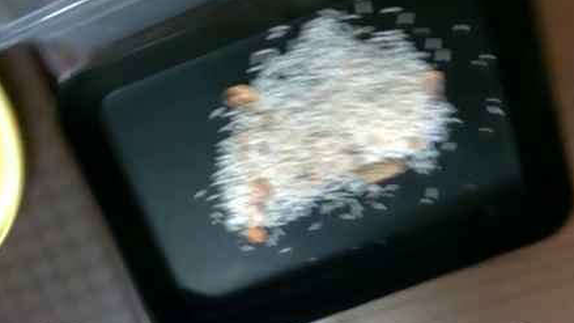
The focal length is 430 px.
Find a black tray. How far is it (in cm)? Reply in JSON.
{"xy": [228, 296], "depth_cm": 30.4}
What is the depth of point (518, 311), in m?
0.32
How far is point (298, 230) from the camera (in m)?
0.29
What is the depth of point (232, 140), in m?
0.28
